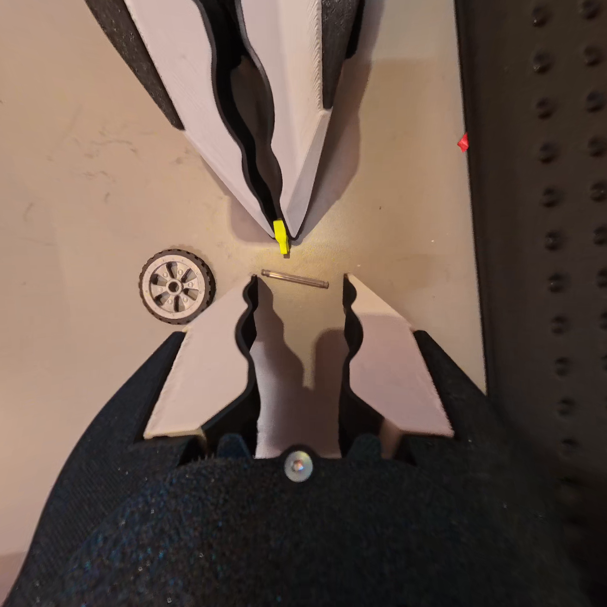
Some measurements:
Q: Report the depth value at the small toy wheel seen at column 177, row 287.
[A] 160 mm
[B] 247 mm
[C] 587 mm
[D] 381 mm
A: [A]
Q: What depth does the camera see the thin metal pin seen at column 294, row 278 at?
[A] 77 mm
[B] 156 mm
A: [B]
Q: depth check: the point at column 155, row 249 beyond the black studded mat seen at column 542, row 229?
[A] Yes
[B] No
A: [A]
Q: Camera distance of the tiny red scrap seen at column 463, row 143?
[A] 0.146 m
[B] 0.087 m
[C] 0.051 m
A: [A]
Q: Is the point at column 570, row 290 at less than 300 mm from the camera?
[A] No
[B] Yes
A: [B]
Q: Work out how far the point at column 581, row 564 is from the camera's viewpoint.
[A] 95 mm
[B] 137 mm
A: [B]
